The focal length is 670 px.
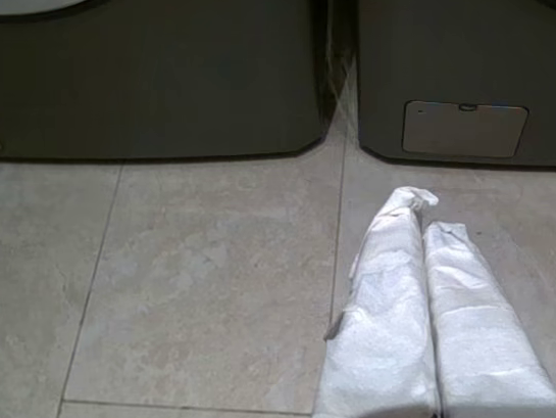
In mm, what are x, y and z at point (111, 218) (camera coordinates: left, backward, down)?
(257, -1095, 18)

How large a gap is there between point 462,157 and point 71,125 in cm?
59.0

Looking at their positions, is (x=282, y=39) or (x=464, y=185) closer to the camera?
(x=282, y=39)

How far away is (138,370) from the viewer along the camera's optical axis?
3.133 ft

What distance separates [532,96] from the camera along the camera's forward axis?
0.88m

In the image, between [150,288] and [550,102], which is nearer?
[550,102]

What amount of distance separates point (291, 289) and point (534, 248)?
1.204 ft

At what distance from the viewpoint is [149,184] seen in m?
1.12

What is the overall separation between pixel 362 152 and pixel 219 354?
39.7 cm

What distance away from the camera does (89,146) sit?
1099 mm

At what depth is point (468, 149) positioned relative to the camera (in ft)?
3.28

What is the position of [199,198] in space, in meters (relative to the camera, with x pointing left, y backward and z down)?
(0.120, -1.091, -0.013)

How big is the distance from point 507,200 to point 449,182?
0.10m

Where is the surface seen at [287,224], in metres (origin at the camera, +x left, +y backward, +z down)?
(-0.017, -1.043, 0.026)

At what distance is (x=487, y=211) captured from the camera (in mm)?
1005

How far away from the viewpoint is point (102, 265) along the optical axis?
105.2 centimetres

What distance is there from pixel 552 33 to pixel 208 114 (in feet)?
1.60

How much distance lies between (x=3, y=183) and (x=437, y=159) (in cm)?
70.5

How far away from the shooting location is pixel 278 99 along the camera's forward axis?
98.0cm

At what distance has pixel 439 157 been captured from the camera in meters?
1.03

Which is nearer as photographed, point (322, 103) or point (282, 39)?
point (282, 39)
